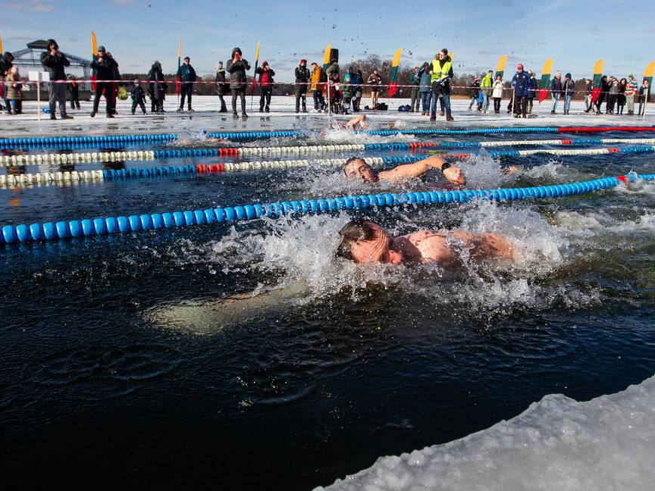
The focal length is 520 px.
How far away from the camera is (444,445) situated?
190cm

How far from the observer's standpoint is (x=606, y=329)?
9.37 ft

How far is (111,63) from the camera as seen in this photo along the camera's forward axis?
1378 cm

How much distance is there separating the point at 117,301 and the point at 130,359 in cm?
79

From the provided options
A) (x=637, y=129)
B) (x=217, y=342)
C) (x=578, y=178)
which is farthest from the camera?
(x=637, y=129)

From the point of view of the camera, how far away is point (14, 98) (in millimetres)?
15189

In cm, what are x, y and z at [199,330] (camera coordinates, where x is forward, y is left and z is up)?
(290, 70, -46)

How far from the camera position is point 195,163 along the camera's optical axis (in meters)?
8.43

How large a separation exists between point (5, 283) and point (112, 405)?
6.51 ft

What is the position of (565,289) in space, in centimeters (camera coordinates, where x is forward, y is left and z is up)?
(342, -159, -29)

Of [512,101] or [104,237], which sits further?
[512,101]

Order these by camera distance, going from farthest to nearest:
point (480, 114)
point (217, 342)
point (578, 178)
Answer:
point (480, 114), point (578, 178), point (217, 342)

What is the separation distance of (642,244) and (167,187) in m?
5.37

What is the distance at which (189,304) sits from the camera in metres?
3.25

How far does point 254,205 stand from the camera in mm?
5575

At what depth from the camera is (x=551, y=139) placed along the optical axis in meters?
12.3

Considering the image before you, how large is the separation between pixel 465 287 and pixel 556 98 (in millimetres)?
20693

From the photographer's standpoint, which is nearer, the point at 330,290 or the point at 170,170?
the point at 330,290

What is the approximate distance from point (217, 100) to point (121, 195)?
22846 mm

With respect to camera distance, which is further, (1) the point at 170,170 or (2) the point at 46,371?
(1) the point at 170,170

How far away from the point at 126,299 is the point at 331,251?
1405 mm

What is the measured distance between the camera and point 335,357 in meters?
2.60

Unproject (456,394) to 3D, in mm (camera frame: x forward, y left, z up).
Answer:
(2255, -561, -646)
